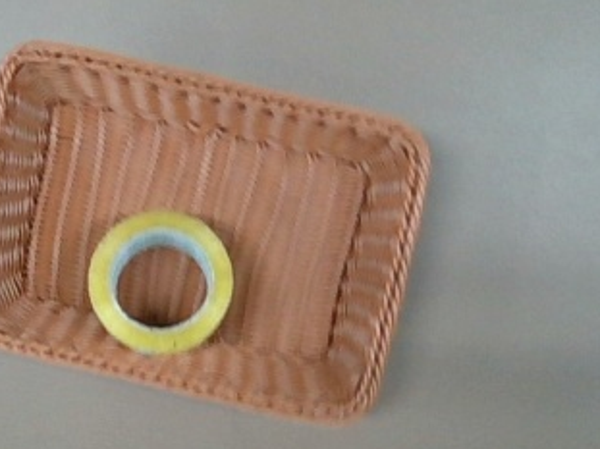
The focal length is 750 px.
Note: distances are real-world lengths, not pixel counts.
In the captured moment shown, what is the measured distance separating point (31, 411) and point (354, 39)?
38.3 cm

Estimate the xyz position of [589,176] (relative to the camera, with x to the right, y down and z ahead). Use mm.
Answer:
(217, -36, 597)

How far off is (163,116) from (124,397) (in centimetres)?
22.1

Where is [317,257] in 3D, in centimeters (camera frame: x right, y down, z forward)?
(1.2, 2.5, 57.9)

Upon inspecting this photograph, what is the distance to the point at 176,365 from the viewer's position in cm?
54.0

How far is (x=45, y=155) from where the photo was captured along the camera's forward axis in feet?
1.837

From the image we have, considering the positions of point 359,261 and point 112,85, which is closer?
point 112,85

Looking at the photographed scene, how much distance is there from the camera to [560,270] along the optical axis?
23.54 inches

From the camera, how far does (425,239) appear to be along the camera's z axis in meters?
0.587

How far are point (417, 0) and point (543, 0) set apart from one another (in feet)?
0.307

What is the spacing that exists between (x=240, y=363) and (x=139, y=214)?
134mm

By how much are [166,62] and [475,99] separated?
9.27 inches

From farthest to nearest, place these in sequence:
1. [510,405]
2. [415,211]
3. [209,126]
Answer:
[510,405] > [209,126] > [415,211]

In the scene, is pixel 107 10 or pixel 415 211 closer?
pixel 415 211

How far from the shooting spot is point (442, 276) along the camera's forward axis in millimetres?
590

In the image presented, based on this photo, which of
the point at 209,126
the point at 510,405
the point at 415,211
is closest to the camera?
the point at 415,211

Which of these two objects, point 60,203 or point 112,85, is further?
point 60,203

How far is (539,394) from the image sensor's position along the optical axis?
0.600 metres

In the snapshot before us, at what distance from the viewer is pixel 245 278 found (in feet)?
1.891

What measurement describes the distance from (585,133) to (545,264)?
104mm

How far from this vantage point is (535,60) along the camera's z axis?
0.591m

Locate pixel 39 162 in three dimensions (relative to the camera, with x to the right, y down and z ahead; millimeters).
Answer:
(-200, -48, 557)

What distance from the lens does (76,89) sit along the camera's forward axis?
1.768 ft
